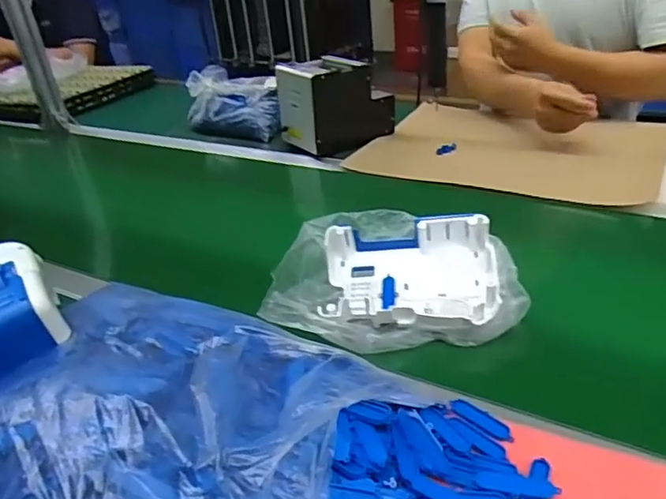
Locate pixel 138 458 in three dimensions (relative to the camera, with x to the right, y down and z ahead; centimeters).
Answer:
(-14.0, 15.0, 41.1)

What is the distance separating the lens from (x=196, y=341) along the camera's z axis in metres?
0.509

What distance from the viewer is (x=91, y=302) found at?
0.554 meters

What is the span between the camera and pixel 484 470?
426 mm

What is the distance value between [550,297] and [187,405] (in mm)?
1215

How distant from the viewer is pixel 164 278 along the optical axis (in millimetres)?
1652

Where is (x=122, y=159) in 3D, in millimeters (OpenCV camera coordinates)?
(-523, -225, 1426)

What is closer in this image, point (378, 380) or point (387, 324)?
point (378, 380)

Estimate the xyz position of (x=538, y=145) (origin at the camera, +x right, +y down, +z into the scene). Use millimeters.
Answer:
(376, -190, 1048)

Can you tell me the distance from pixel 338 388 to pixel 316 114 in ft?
2.083

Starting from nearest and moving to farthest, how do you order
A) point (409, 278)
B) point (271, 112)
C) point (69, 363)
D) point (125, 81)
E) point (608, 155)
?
point (69, 363) < point (409, 278) < point (608, 155) < point (271, 112) < point (125, 81)

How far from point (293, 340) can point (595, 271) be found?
109.2 cm

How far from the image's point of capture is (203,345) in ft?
1.661

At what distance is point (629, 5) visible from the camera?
1.031 meters

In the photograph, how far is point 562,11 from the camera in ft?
3.628

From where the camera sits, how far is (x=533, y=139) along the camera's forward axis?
1.100 meters

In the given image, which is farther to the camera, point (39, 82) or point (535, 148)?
point (39, 82)

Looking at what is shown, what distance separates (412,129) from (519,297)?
605mm

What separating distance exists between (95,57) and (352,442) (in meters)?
1.962

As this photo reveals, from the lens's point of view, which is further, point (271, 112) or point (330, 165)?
point (271, 112)

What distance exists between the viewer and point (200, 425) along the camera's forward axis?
16.72 inches

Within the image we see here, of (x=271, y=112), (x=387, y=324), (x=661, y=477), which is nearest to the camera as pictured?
(x=661, y=477)

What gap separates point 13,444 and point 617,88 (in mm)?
1072
